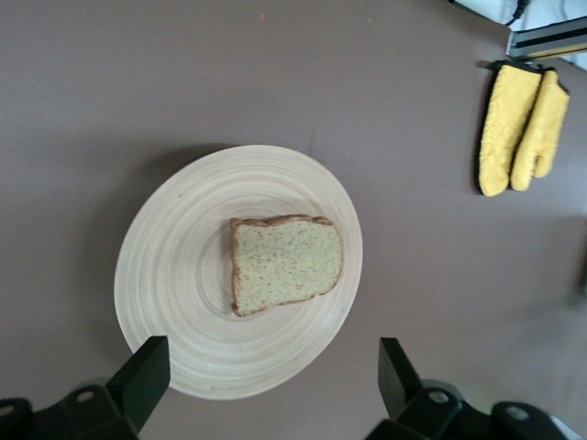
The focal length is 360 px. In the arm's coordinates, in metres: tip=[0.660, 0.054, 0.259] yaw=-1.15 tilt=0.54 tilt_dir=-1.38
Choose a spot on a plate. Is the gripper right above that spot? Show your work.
Plate: at (174, 266)
Going straight down, the gripper lands at: (168, 245)
Offset right in the picture ≈ 0.006 m
Offset up in the picture ≈ -0.026 m
Picture right, in the arm's axes = (cos(yaw), sin(yaw)) = (cos(-1.15), sin(-1.15)) = (0.408, -0.913)
Picture up, in the arm's axes = (-sin(yaw), cos(yaw)) = (0.913, 0.408)
Move = offset right × picture right + offset up × picture up = 0.006 × (0.408, -0.913) + (-0.026) × (0.913, 0.408) = (-0.021, -0.016) m
New position = tip + move = (0.660, 0.054) + (-0.021, -0.016) = (0.639, 0.038) m
Distance to move = √((-0.021)² + (-0.016)²) = 0.026 m
Lined up (within 0.02 m)? 0.026 ≥ 0.02, so no
